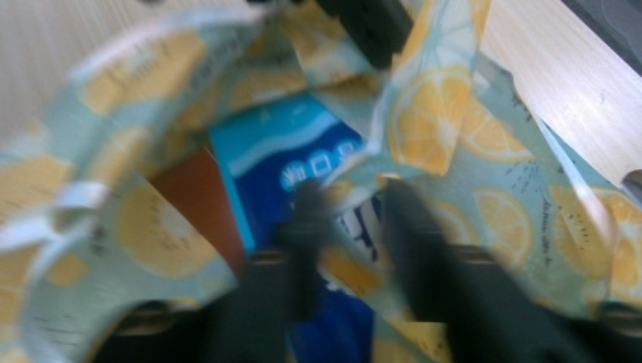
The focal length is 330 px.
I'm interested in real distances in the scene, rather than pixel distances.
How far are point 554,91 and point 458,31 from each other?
7.32 inches

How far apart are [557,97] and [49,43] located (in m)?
0.419

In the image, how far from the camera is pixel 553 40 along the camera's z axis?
298 millimetres

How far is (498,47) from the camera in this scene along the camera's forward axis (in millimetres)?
290

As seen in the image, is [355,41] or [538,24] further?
[538,24]

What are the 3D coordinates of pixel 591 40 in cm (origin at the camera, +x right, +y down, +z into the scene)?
(25.0, -13.0, 30.2)

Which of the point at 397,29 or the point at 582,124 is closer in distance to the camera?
the point at 397,29

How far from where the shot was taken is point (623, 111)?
0.901ft

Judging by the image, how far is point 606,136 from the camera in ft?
0.866

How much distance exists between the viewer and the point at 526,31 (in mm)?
300

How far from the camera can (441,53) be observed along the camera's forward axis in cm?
14.7

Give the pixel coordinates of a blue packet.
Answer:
(303,164)

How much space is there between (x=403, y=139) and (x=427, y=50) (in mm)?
42

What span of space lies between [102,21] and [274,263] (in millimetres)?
305

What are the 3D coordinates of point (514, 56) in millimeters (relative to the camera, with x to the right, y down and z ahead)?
(171, -110, 288)

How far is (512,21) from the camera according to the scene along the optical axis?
11.94 inches

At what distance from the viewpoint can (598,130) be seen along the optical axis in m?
0.266
